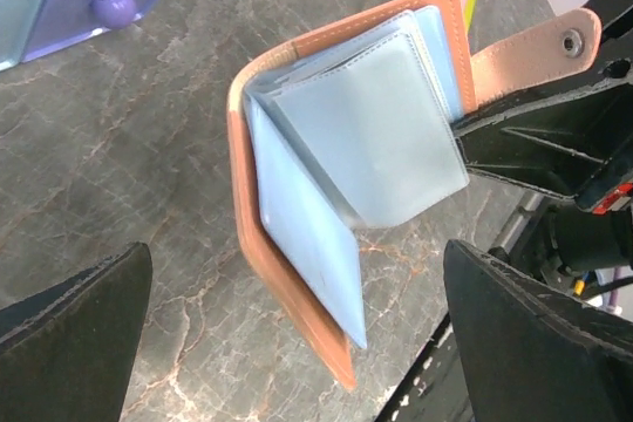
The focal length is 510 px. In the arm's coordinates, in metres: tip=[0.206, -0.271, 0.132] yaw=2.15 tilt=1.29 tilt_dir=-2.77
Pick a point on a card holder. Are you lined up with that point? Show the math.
Card holder: pixel (348, 142)
Spot straight below the gripper: (273, 260)
Error right in the image ≈ 0.035 m
Error up in the image ≈ 0.050 m
Image right, in the arm's axes = (cos(yaw), sin(yaw)) = (cos(2.15), sin(2.15)) = (-0.547, 0.837)
Image up, in the arm's axes = (-sin(yaw), cos(yaw)) = (-0.837, -0.547)
Move = error right · image right + error up · image up = 0.035 · (-0.547, 0.837) + 0.050 · (-0.837, -0.547) = (-0.061, 0.002) m
New position = tip + move = (0.206, -0.271) + (-0.061, 0.002) = (0.145, -0.269) m
Length of the move = √((-0.061)² + 0.002²) = 0.061 m
Lined up (within 0.02 m)? 0.061 ≥ 0.02, so no
